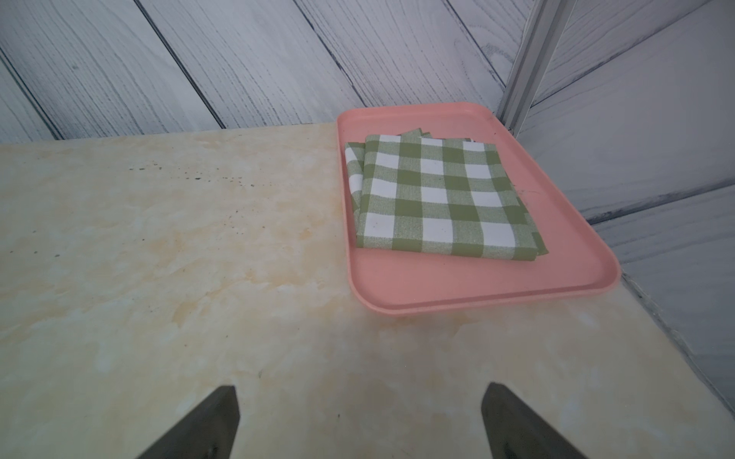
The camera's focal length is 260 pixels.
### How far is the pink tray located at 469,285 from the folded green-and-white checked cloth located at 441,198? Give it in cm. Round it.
8 centimetres.

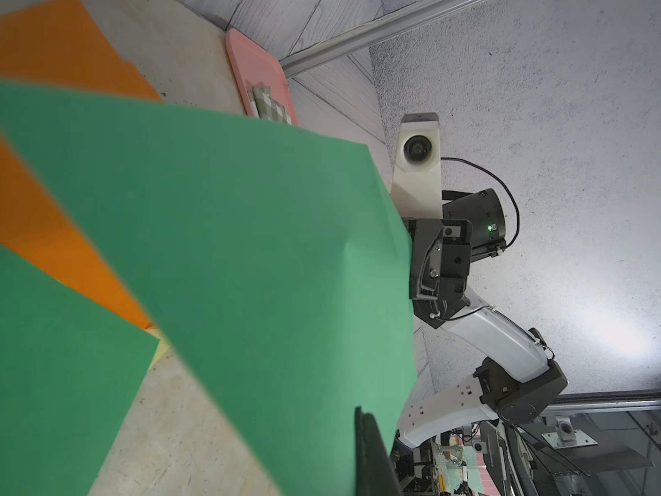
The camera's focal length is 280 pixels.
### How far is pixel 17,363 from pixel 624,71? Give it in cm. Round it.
96 centimetres.

